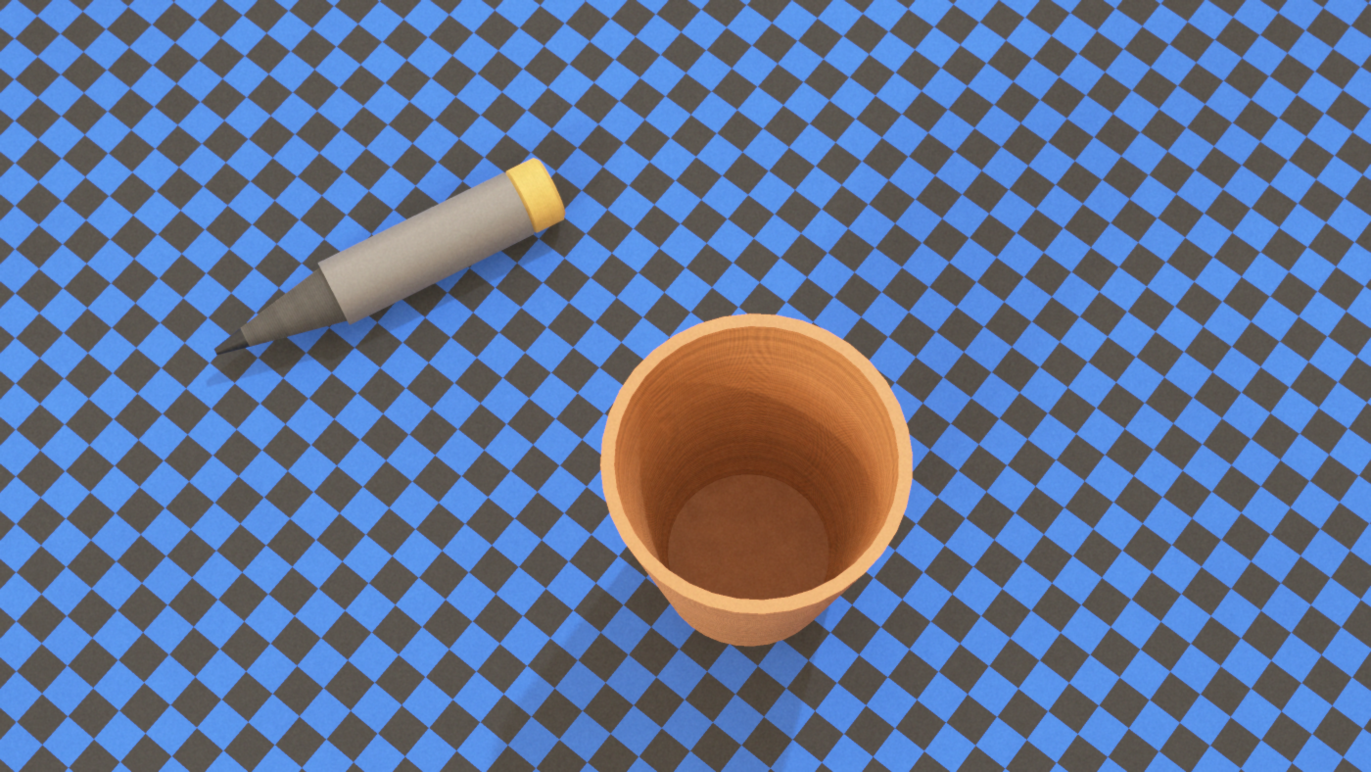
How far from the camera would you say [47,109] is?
56.6 centimetres

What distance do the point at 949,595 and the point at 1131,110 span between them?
5.92 inches

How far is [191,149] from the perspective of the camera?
56.1cm

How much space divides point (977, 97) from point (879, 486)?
155mm

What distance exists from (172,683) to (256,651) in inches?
0.89

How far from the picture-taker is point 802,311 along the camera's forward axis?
0.544 m

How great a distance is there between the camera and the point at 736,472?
0.524 metres

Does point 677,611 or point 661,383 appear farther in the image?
point 677,611

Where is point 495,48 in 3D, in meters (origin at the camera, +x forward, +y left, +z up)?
(0.570, 0.054, 0.097)

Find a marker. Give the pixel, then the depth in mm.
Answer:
[411,256], 531 mm

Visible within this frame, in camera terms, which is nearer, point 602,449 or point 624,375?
point 602,449

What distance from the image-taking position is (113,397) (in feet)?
1.766

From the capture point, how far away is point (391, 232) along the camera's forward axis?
53.4cm

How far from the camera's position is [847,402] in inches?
18.16

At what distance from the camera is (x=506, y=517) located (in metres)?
0.527

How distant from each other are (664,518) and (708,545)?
0.057 ft

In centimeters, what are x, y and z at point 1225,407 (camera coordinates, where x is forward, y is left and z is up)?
(53.5, -14.5, -0.6)
